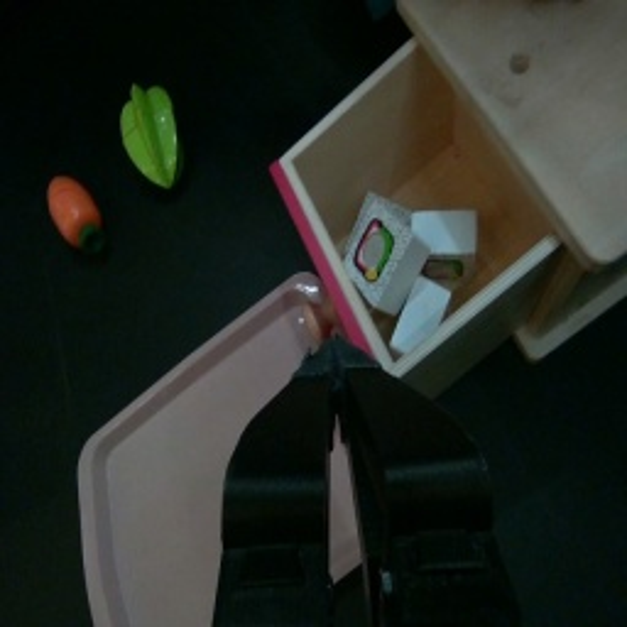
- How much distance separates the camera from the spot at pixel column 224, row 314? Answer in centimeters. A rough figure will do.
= 31
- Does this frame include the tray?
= yep
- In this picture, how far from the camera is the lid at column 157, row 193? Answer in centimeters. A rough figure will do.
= not in view
